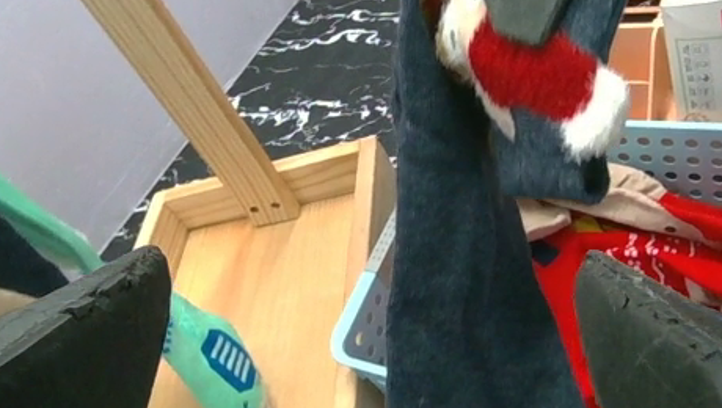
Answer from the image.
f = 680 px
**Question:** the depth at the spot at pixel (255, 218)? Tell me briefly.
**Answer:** Close to 638mm.

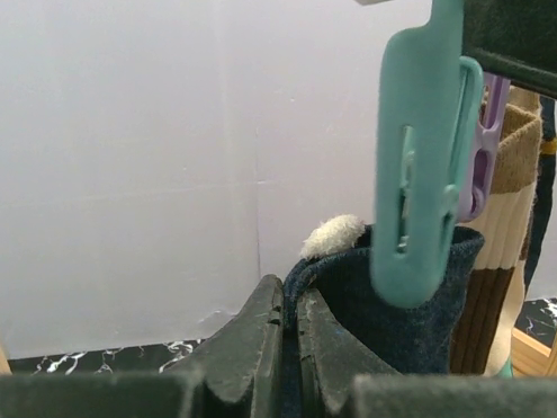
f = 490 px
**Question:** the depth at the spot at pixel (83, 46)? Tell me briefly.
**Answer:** Close to 556mm.

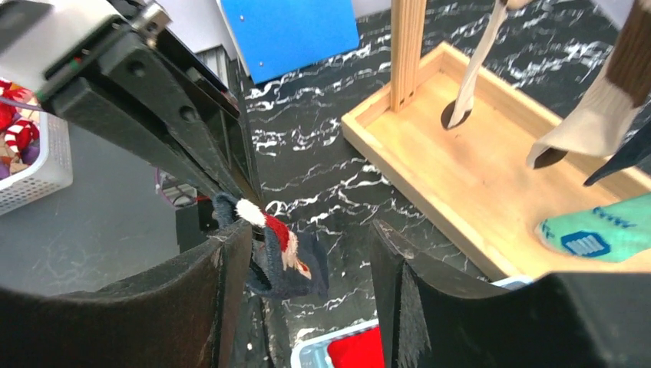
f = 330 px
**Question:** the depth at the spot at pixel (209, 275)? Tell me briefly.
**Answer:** Close to 91mm.

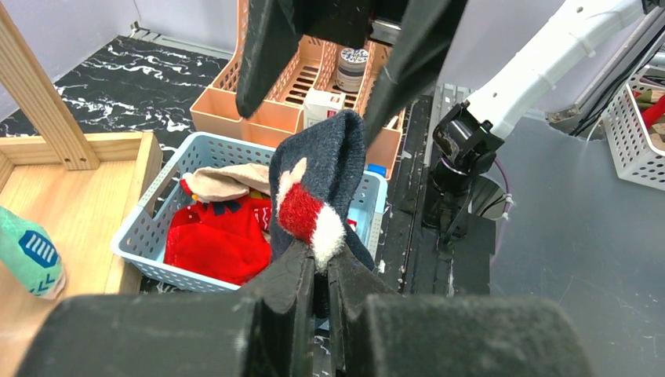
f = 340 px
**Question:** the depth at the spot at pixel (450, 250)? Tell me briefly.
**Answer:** Close to 508mm.

